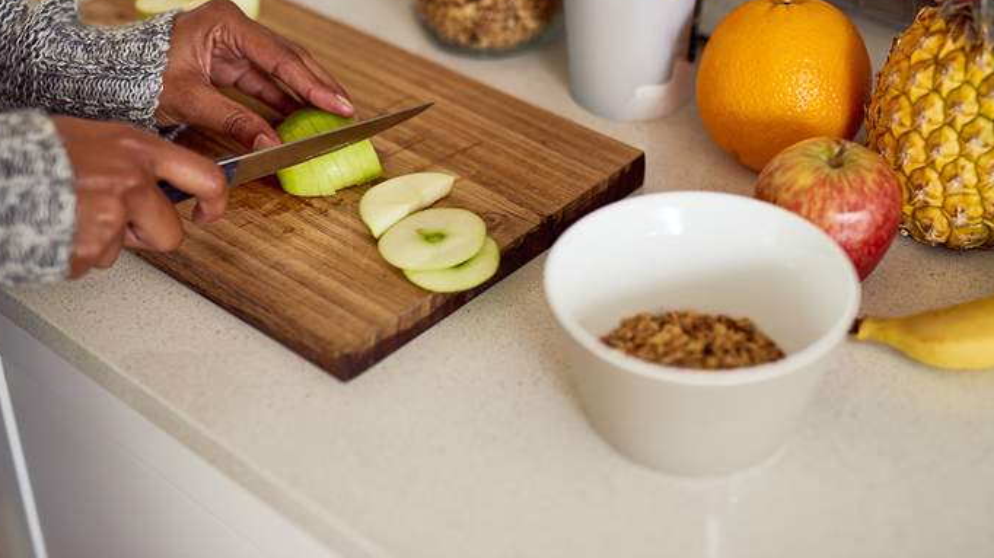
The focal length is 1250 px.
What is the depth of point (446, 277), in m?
0.797
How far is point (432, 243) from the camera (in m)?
0.820
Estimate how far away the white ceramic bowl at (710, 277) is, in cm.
73.0
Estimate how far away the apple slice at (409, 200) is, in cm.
85.9
